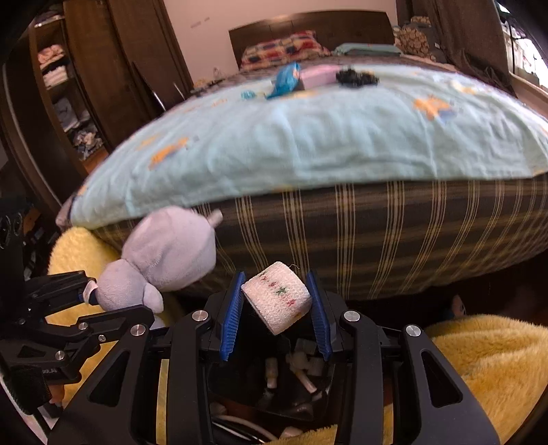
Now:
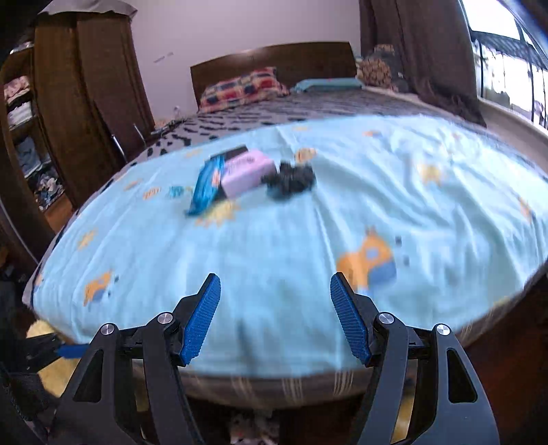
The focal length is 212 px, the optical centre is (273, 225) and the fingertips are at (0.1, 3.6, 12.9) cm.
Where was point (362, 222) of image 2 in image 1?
[423, 93]
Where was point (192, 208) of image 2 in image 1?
[275, 92]
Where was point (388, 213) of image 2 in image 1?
[441, 93]
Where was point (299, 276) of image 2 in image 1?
[389, 105]
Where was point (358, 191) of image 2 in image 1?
[415, 85]
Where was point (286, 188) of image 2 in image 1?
[358, 80]
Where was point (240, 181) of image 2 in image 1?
[316, 77]
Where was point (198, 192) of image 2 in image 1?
[281, 81]
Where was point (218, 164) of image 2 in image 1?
[295, 65]
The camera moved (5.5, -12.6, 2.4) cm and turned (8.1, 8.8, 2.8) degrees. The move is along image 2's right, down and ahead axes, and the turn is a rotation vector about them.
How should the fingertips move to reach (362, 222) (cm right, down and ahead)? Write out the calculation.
Match in image 1: (423, 93)
Lens distortion: too large to triangulate
Depth by eye ≈ 17.2 cm
Right of the camera ≈ 7.7 cm
Down from the camera ≈ -0.3 cm
From the fingertips = (right, down, depth) − fingertips = (7.7, -0.3, 17.2) − (0.1, 3.6, 12.9) = (7.6, -3.9, 4.3) cm
Would closing now pinch that exact spot? no
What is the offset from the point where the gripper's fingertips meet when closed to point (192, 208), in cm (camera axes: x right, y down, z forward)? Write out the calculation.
Match in image 1: (275, 92)
Lens distortion: too large to triangulate
Depth by eye ≈ 24.5 cm
Right of the camera ≈ -9.9 cm
Down from the camera ≈ -2.1 cm
From the fingertips = (right, down, depth) − fingertips = (-9.9, -2.1, 24.5) − (0.1, 3.6, 12.9) = (-10.0, -5.7, 11.6) cm
Would closing now pinch that exact spot? no
